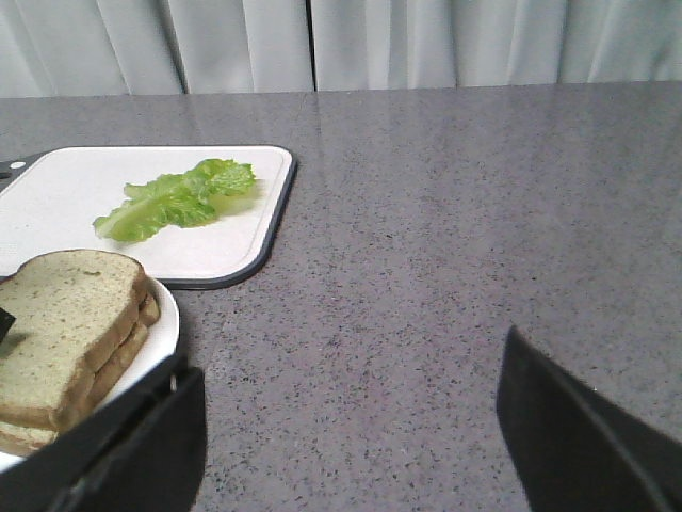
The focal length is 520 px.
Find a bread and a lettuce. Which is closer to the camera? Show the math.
Bread: pixel (77, 335), depth ~ 33.4 cm
Lettuce: pixel (181, 200), depth ~ 49.7 cm
Comparison: 33.4 < 49.7
Answer: bread
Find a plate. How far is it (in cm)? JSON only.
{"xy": [160, 346], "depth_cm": 36.4}
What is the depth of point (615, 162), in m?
0.549
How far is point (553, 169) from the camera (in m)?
0.546
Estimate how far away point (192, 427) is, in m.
0.109
